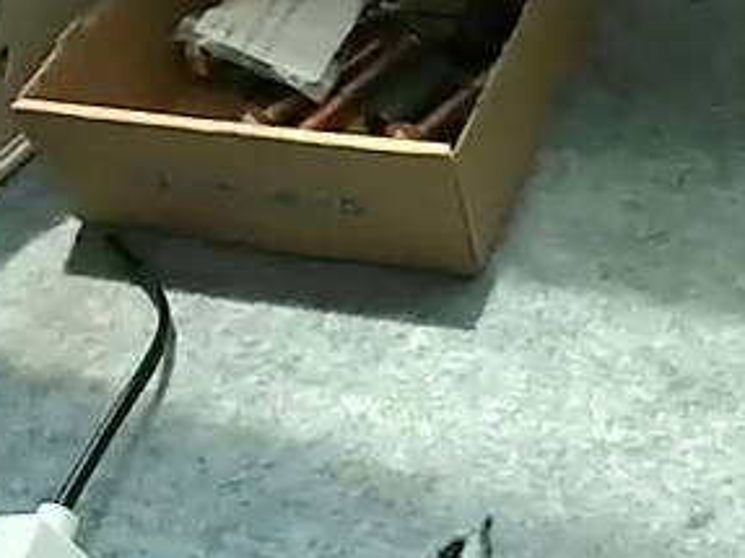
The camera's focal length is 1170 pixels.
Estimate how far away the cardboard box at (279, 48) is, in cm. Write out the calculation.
True span: about 16.2 cm
Endpoints: (75, 24), (557, 82)
Apparent span = sqrt((557 - 75)^2 + (82 - 24)^2) = 485 px
Distance = focal length * true span / apparent span = 1170 * 16.2 / 485 = 39.1 cm
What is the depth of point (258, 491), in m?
0.318
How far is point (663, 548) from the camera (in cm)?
29.7
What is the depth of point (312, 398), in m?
0.338
